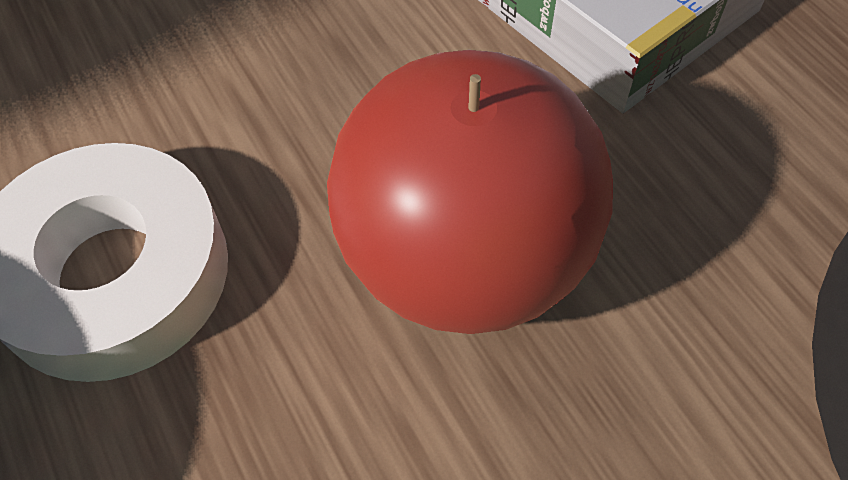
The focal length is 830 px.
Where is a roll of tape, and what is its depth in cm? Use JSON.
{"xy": [129, 305], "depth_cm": 22.7}
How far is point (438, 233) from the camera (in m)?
0.190
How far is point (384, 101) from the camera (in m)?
0.204
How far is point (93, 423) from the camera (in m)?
0.230
